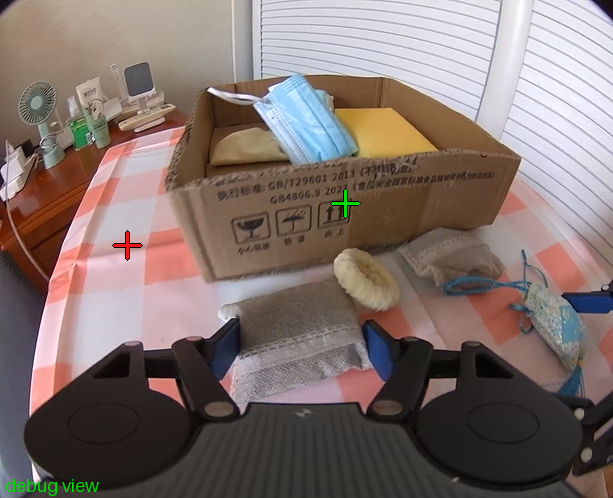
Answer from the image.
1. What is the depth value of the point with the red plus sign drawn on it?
20.0 cm
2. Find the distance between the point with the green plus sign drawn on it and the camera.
15.7 cm
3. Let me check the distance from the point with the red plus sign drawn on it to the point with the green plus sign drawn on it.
17.2 cm
